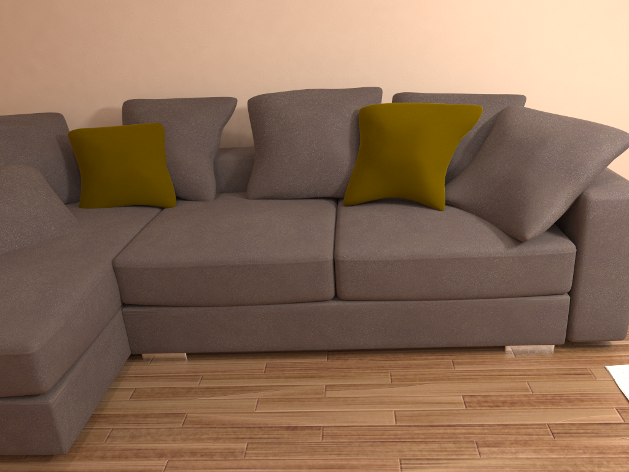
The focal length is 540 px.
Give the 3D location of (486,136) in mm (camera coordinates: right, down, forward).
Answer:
(888, -512, 2809)

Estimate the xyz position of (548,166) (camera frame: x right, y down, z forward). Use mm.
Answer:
(989, -294, 2300)

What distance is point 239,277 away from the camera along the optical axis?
241 cm

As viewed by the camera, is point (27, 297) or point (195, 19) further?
point (195, 19)

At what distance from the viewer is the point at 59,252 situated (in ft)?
8.14

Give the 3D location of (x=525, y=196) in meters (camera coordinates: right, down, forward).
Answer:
(0.90, -0.17, 2.31)

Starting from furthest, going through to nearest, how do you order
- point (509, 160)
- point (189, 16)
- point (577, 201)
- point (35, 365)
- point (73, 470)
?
point (189, 16) > point (509, 160) > point (577, 201) > point (73, 470) > point (35, 365)

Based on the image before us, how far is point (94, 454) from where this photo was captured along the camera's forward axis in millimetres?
2090

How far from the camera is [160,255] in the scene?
2.44 m

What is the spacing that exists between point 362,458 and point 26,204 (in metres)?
1.93

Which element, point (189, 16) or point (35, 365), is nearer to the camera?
point (35, 365)

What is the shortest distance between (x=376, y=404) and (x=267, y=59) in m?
2.25

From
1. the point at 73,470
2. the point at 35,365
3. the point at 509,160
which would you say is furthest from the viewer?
the point at 509,160

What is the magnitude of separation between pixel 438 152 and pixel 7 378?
2041 mm

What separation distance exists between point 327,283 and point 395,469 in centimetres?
81

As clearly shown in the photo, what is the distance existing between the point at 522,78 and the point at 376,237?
5.62ft

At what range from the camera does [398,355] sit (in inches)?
101

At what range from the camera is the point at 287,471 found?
1947 millimetres

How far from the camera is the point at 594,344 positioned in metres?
2.53

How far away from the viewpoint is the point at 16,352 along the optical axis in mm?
1854

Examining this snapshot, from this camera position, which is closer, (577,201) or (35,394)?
(35,394)

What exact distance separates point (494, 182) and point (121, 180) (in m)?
1.96

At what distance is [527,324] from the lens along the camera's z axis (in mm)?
2420
